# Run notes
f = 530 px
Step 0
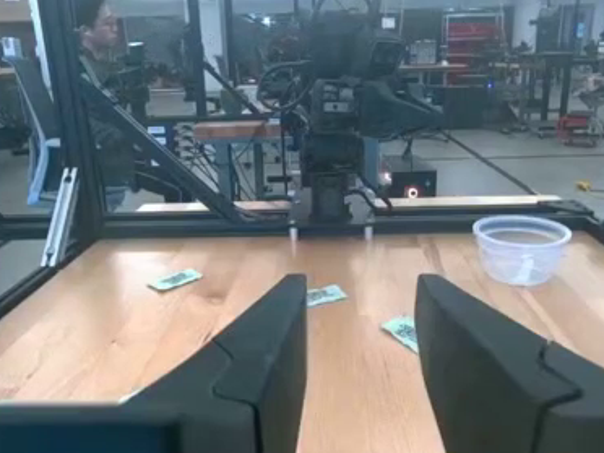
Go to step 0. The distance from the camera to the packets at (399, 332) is 50.0 cm.
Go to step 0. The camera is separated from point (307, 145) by 73.0 cm.
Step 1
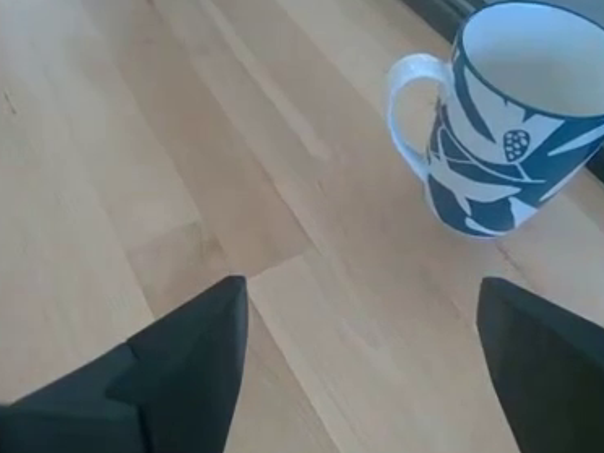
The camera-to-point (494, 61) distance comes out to 27.7 cm.
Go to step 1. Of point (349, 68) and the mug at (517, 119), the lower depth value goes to the mug at (517, 119).
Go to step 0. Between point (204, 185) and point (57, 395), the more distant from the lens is point (204, 185).
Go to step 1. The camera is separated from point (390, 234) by 31.0 cm.
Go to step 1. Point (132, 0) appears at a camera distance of 42.3 cm.
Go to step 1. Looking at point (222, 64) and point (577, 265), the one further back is point (222, 64).
